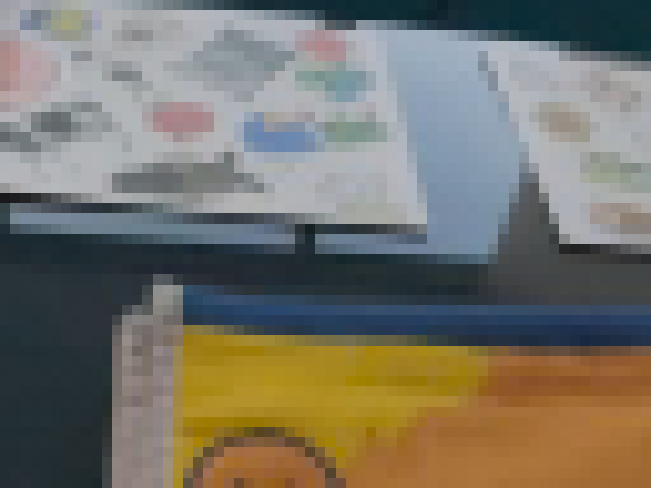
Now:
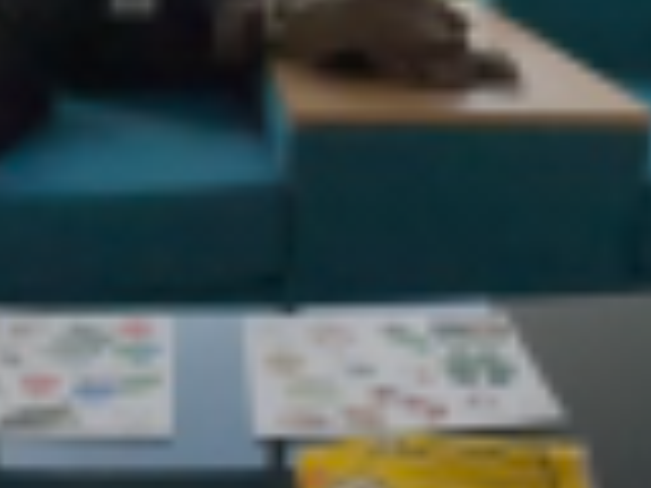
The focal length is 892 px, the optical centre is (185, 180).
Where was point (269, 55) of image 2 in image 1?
out of view
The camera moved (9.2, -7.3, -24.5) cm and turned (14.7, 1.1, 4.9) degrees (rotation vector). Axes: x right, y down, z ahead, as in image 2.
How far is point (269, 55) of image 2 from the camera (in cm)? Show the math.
In image 1: out of view, so can't triangulate
Depth ~ 119.1 cm
